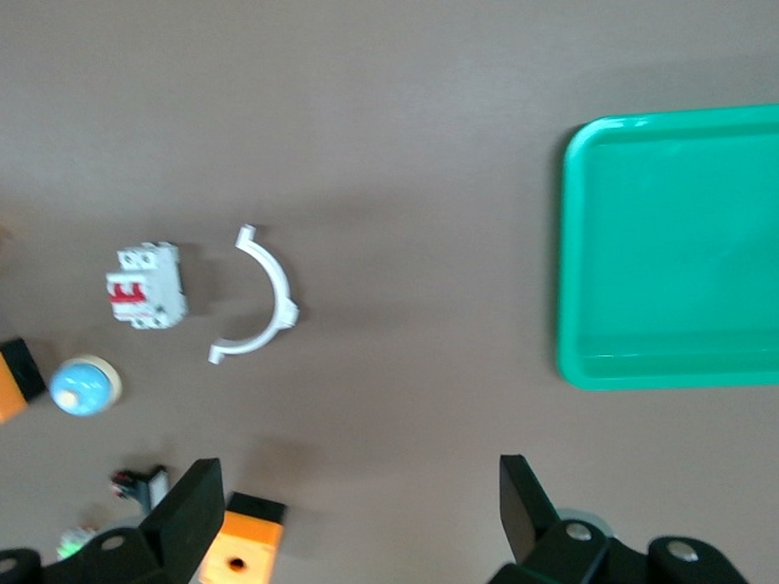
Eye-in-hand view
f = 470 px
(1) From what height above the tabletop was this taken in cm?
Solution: ~46.4 centimetres
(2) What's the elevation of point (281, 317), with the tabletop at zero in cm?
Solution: ~1.9 centimetres
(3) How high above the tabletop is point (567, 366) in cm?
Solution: ~2.3 centimetres
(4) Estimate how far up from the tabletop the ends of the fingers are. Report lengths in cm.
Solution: ~32.5 centimetres
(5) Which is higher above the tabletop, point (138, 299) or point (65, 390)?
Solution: Point (138, 299)
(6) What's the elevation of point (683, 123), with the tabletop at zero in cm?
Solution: ~2.8 centimetres
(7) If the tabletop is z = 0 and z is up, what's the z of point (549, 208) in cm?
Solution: ~0.0 centimetres
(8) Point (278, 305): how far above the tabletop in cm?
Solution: ~1.9 centimetres
